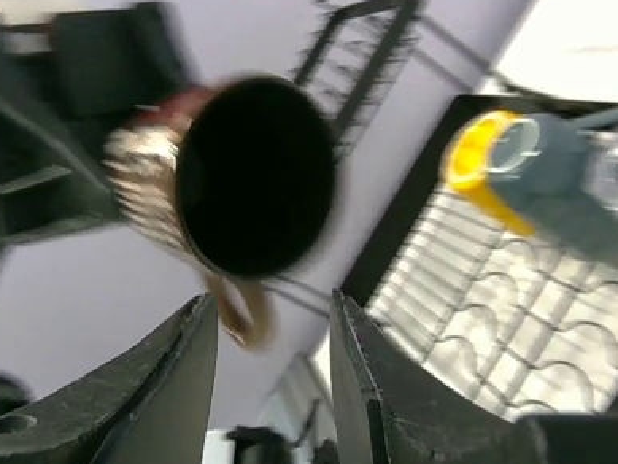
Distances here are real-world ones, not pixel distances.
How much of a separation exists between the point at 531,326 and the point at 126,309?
0.513 metres

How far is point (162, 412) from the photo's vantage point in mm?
98

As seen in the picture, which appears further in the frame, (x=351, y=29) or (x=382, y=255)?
(x=382, y=255)

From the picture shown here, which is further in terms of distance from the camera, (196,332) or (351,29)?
(351,29)

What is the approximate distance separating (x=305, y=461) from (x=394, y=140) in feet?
1.438

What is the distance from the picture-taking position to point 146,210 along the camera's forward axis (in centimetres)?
20.3

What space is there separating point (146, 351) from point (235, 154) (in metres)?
0.157

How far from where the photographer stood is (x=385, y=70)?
483 mm

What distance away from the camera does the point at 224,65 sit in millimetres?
778

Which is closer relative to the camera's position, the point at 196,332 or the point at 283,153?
the point at 196,332

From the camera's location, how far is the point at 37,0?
30.2cm

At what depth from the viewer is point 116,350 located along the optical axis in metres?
0.826

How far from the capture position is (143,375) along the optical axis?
0.092 meters

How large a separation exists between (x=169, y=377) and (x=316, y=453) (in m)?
0.664

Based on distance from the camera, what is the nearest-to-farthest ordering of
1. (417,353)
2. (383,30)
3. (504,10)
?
1. (383,30)
2. (417,353)
3. (504,10)

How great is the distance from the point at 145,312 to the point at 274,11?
1.382 ft

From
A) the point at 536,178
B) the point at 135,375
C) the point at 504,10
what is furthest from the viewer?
the point at 504,10

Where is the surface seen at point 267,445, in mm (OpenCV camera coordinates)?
(-40, 206, 600)

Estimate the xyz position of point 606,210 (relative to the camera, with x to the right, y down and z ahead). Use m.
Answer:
(0.215, -0.016, 0.456)

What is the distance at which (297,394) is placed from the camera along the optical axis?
85.8 centimetres

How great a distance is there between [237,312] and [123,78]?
0.150 m

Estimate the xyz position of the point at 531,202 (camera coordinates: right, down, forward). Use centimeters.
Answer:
(16.2, -2.1, 45.7)

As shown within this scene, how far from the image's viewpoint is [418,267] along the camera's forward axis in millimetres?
726
